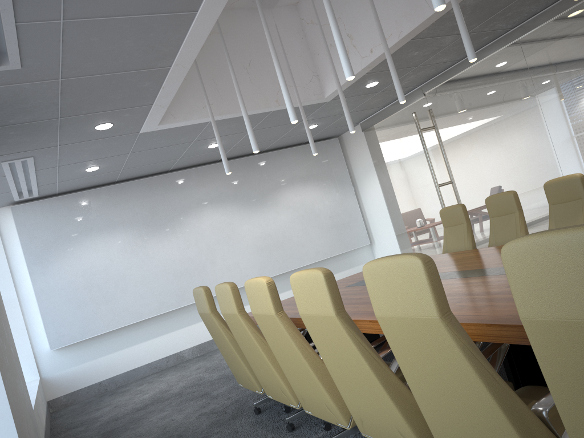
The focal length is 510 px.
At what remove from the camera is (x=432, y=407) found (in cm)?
232

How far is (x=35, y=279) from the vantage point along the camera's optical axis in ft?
27.3

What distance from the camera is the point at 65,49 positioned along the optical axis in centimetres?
392

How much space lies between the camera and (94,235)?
8.82m

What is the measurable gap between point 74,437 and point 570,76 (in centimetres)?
783

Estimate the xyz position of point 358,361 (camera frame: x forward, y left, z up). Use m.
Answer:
(2.70, -0.36, -0.76)

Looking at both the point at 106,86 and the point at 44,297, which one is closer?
the point at 106,86

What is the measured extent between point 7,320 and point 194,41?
3662 millimetres

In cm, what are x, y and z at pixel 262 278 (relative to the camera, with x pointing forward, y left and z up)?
(347, 21, -40)

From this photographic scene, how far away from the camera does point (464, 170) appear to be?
27.9 feet

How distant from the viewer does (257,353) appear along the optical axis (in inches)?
164

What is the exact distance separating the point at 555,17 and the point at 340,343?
591cm

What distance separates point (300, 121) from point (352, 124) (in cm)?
272

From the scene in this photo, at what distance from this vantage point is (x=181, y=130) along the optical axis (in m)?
7.15

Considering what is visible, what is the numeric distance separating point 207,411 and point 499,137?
5.73 meters

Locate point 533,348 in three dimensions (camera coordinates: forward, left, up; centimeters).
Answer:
(162, -77, -41)

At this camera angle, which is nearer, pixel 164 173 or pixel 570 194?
pixel 570 194

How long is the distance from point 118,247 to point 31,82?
16.5ft

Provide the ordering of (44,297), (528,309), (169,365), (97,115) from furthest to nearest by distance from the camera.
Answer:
(169,365) > (44,297) > (97,115) > (528,309)

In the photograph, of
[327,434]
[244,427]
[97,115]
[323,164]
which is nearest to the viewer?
[327,434]

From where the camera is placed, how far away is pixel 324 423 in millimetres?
4150

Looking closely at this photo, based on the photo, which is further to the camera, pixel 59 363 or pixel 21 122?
pixel 59 363

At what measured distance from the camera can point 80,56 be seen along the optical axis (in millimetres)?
4098
